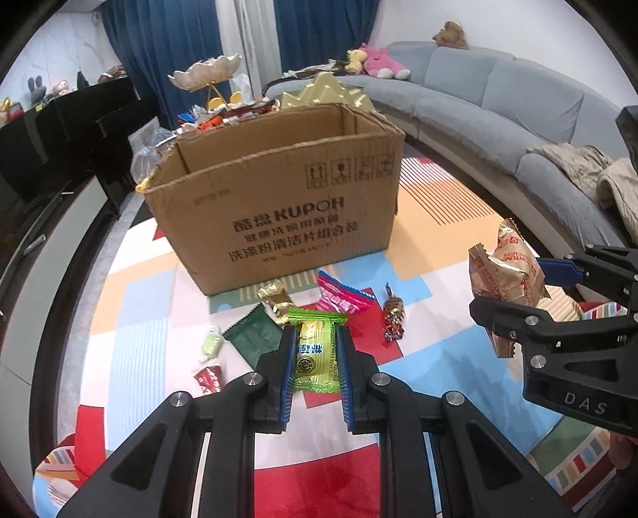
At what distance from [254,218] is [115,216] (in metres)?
1.792

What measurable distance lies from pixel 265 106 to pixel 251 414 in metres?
0.579

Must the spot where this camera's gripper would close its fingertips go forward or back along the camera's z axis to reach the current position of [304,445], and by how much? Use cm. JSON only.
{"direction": "forward", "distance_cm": 3.4}

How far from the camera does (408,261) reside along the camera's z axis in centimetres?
28.2

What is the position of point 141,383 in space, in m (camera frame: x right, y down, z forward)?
(-0.197, 0.126, 0.203)

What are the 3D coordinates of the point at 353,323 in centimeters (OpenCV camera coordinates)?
(3.6, 5.2, 23.7)

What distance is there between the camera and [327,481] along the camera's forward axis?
0.465 feet

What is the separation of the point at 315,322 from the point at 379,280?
16.6 cm

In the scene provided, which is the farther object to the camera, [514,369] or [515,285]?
[514,369]

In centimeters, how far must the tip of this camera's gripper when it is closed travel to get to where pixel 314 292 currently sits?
13.7

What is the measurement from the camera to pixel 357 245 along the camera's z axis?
275 millimetres

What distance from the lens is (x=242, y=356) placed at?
215mm

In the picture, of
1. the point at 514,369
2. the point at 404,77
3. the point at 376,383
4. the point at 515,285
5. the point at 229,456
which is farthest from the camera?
the point at 404,77

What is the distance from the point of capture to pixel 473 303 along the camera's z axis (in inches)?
4.81

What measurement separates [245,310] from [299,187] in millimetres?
144

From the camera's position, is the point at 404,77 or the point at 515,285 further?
the point at 404,77

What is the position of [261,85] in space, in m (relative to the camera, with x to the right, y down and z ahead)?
(-0.565, -1.910, 1.942)

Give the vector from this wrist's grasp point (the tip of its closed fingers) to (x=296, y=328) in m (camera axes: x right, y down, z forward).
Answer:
(-0.009, -0.007, -0.013)

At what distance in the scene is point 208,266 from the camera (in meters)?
0.236

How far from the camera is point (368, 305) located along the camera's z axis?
8.06 inches

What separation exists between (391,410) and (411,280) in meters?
0.220

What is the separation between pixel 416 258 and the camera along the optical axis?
0.932 feet

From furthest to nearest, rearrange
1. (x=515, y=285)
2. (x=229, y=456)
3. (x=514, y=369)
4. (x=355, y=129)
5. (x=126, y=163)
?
(x=126, y=163)
(x=355, y=129)
(x=514, y=369)
(x=515, y=285)
(x=229, y=456)

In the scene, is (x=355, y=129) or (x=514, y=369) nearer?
(x=514, y=369)

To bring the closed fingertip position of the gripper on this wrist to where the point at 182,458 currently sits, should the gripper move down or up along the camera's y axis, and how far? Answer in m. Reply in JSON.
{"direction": "down", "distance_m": 0.017}

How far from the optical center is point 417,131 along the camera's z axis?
3.824 ft

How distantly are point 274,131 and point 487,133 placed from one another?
0.896 metres
